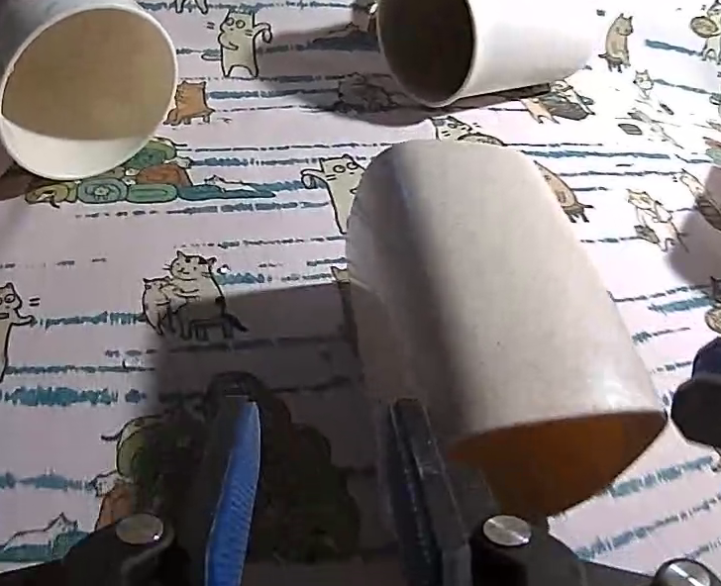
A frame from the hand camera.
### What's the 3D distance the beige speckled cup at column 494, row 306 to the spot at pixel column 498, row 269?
1.2 cm

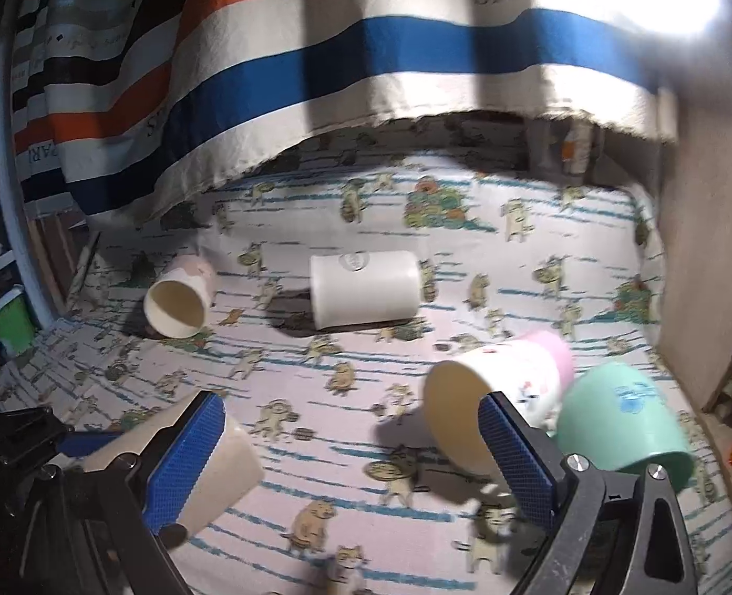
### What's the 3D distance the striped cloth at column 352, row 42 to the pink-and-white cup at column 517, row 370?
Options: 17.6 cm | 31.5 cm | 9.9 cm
31.5 cm

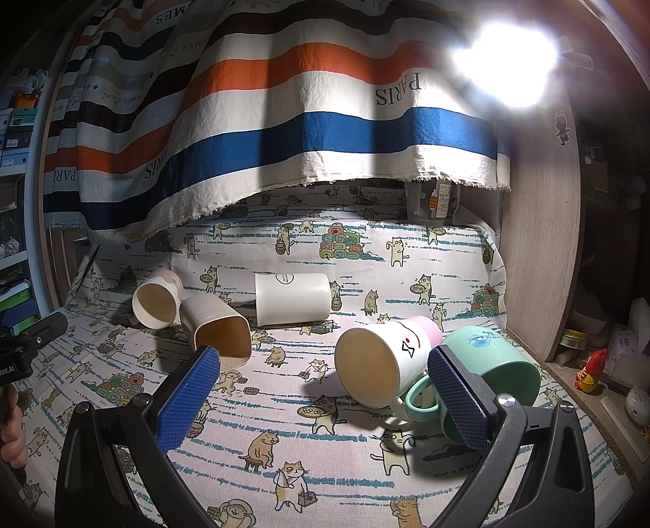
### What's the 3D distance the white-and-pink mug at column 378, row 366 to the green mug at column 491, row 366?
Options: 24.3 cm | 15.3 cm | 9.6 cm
9.6 cm

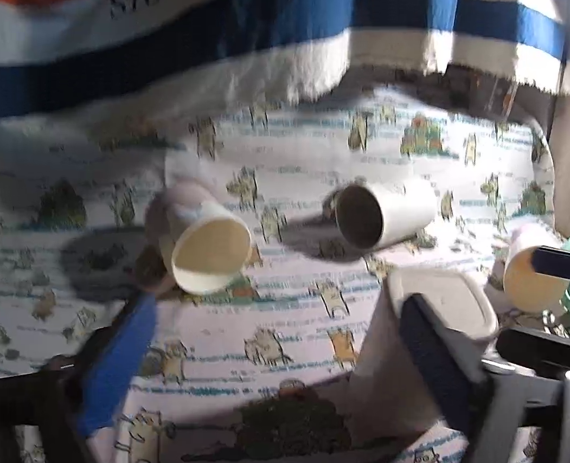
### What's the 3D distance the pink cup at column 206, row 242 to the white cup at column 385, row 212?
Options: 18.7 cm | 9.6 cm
18.7 cm

